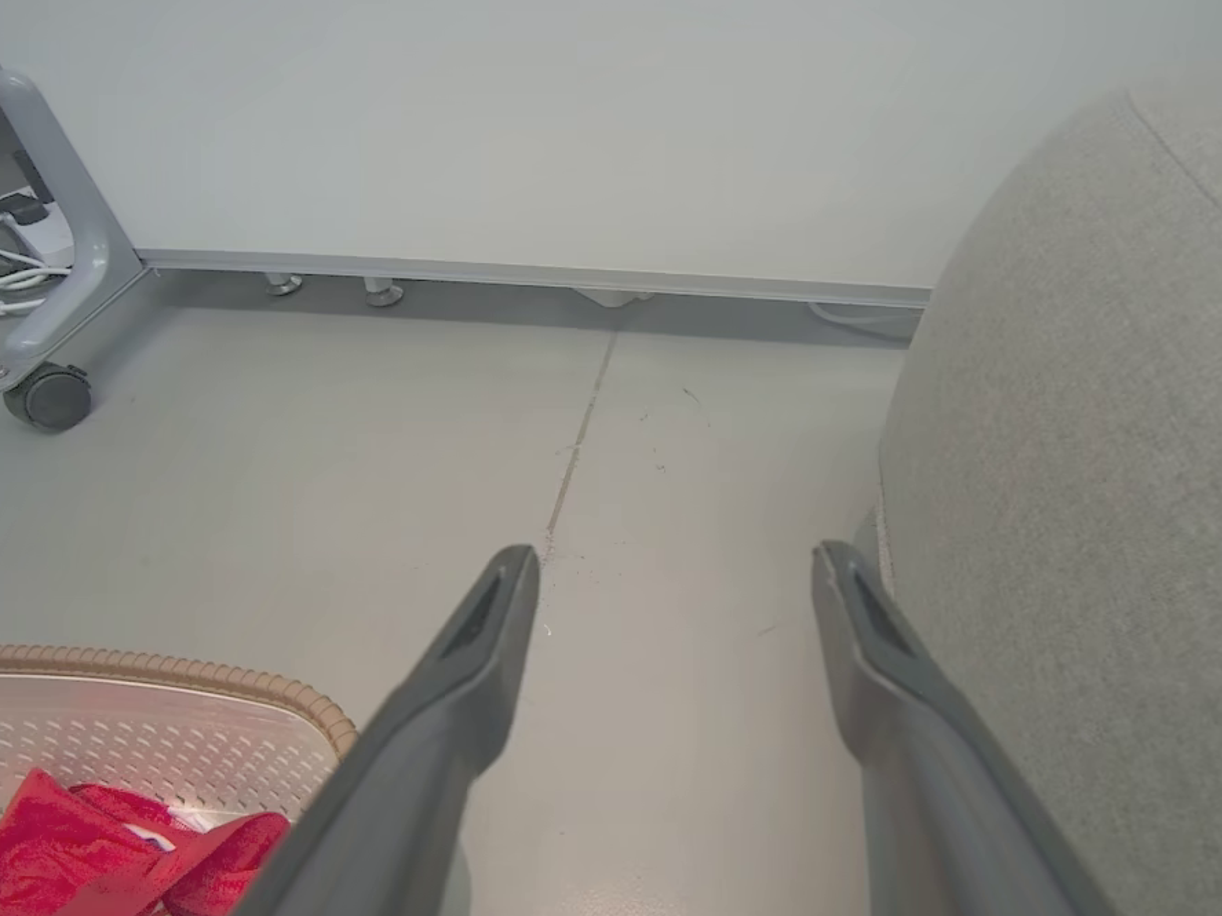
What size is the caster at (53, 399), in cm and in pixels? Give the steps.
Real size ≈ 5.4 cm
Endpoints: (32, 372), (74, 426)
Size in pixels = √((74 - 32)² + (426 - 372)²) = 68 px
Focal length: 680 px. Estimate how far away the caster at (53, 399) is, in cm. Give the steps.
Depth = focal length · real size / size in pixels = 680 · 5.4 / 68 = 54.0 cm
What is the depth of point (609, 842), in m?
0.356
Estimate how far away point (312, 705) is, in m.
0.258
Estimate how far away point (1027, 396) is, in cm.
20.9
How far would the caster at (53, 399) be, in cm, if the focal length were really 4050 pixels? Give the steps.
Depth = focal length · real size / size in pixels = 4050 · 5.4 / 68 = 321.6 cm
